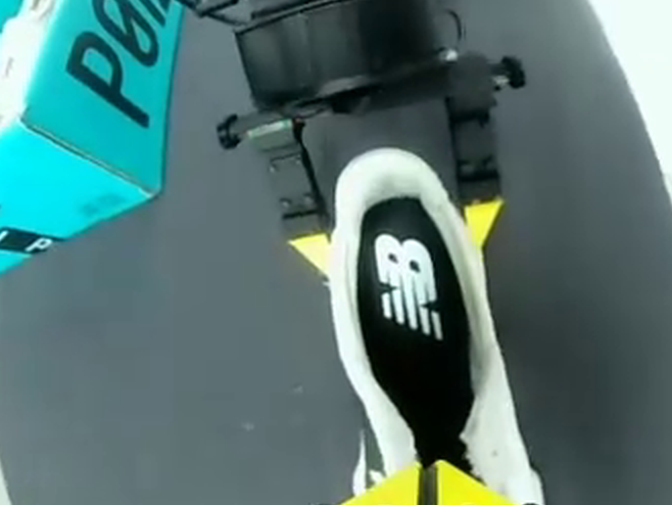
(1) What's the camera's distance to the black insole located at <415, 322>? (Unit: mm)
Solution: ~228mm.
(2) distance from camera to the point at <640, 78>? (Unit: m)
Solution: ~0.975m.
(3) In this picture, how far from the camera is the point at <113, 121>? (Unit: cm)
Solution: ~28.4cm.
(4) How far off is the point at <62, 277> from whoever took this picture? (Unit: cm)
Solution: ~36.0cm.
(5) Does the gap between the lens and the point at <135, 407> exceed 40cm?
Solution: No.
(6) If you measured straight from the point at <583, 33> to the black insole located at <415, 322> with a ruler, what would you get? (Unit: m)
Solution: ~0.282m.
